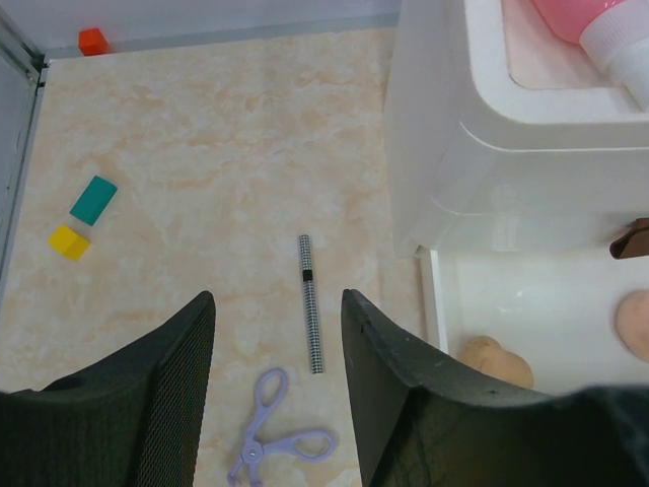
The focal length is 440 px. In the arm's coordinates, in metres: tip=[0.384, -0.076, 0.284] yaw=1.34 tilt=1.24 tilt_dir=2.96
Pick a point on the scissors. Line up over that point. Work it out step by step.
Scissors: pixel (254, 450)
Going straight down, the gripper lands at: (312, 370)
Offset right in the image ≈ -0.051 m
Offset up in the image ≈ -0.065 m
Image right, in the arm's axes = (cos(yaw), sin(yaw)) = (cos(1.34), sin(1.34)) = (0.229, 0.973)
Image up, in the arm's axes = (-sin(yaw), cos(yaw)) = (-0.973, 0.229)
Move = offset right × image right + offset up × image up = -0.051 × (0.229, 0.973) + (-0.065) × (-0.973, 0.229) = (0.052, -0.065) m
Goal = tip + move = (0.384, -0.076) + (0.052, -0.065) = (0.436, -0.141) m
Distance to move = √(0.052² + (-0.065)²) = 0.083 m
Lined up to begin with (within 0.02 m)? 0.083 ≥ 0.02, so no
